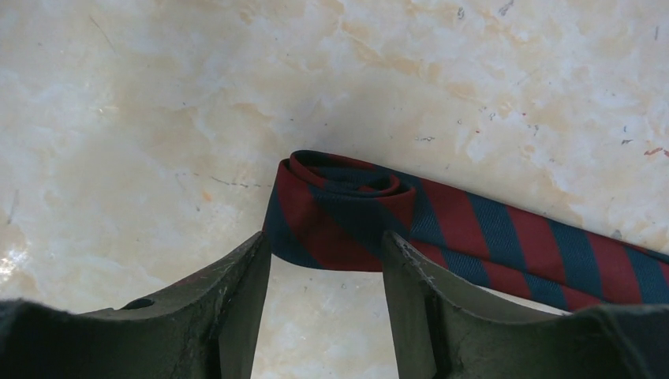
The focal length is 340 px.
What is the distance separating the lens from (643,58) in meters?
0.194

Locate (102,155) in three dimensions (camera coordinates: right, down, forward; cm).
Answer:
(-12.4, -1.9, 18.0)

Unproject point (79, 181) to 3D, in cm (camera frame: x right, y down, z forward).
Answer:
(-13.7, -0.5, 18.1)

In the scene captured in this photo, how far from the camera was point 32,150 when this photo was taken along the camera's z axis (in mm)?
177

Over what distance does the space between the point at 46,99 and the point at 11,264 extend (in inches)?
3.66

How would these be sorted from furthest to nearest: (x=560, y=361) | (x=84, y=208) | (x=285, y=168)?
(x=84, y=208), (x=285, y=168), (x=560, y=361)

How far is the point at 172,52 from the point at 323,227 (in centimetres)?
12.0

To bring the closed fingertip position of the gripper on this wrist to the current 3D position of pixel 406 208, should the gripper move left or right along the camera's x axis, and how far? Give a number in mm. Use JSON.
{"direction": "right", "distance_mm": 38}

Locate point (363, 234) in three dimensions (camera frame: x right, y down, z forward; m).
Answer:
(0.013, 0.019, 0.154)

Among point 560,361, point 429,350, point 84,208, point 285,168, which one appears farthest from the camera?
point 84,208

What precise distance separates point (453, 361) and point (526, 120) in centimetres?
17.2

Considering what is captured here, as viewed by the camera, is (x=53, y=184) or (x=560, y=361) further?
(x=53, y=184)

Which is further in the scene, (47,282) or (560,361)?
(47,282)

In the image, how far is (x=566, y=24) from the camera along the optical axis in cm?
18.8

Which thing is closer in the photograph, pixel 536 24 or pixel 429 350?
pixel 429 350

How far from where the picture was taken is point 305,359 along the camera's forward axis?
8.21 inches

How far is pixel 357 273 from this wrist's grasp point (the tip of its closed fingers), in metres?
0.063

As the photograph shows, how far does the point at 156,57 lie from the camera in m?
0.174

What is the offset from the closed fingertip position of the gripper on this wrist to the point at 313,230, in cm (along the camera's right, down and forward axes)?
(-0.5, -0.3, 0.3)

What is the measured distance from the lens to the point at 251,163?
0.613 feet

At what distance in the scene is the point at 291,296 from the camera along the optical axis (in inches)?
7.92

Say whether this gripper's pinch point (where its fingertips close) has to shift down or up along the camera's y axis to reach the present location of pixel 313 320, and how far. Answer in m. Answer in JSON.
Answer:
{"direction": "down", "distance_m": 0.057}

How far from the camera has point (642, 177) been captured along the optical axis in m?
0.207

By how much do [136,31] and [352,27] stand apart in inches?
4.34

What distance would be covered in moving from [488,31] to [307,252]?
15.3 cm

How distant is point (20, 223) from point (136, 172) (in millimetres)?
68

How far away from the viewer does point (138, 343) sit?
1.91 inches
